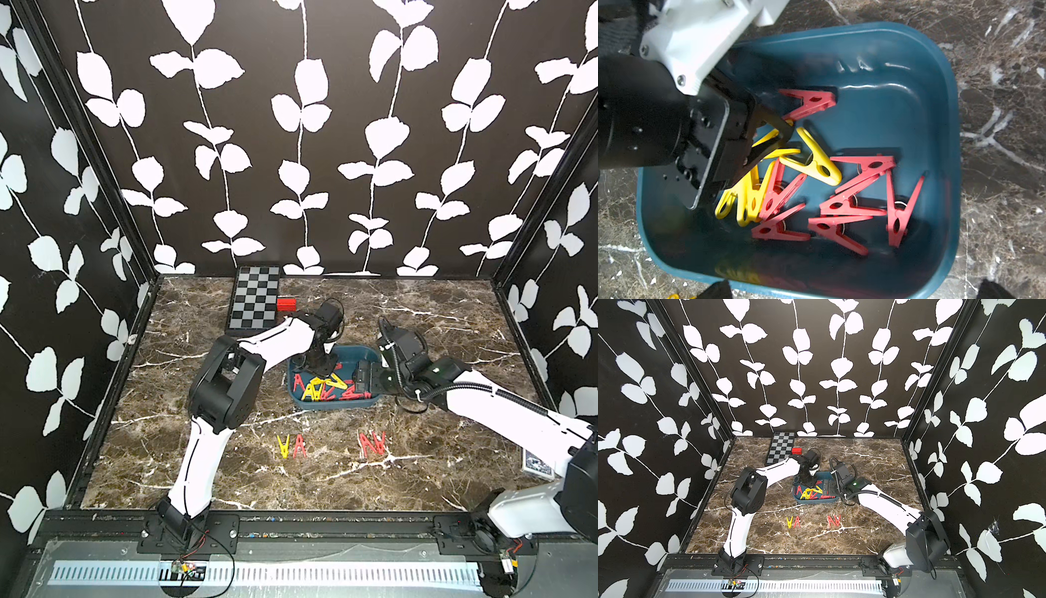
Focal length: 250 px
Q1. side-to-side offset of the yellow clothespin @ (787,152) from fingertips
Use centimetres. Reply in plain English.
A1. From here, 6.1 cm left.

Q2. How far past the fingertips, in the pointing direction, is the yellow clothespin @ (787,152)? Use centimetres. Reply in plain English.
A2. 14.0 cm more.

